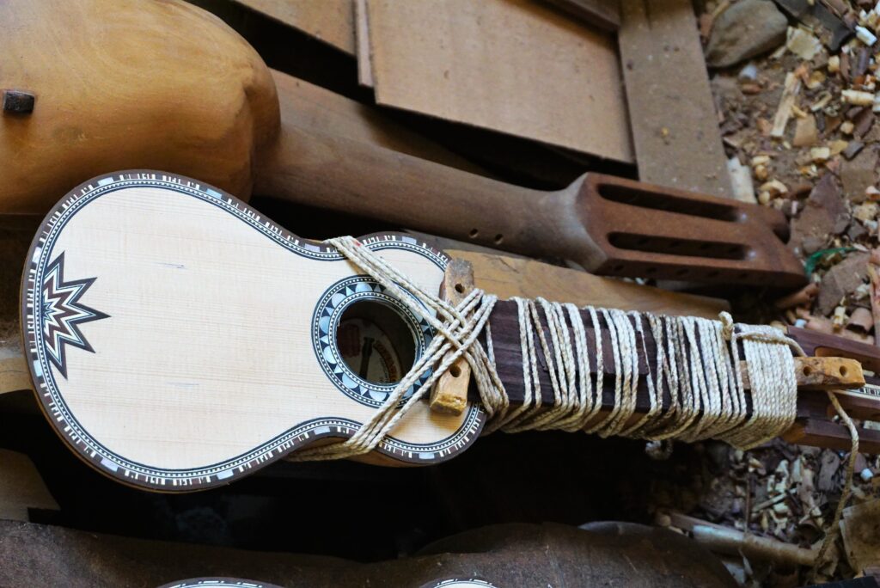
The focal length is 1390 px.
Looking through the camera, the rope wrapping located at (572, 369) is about 80.2 cm away.
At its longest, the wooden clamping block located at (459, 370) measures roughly 8.6 cm.
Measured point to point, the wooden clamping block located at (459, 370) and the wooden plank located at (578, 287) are 19.3 cm apart.
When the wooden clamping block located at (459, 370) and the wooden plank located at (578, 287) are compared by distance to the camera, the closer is the wooden clamping block.
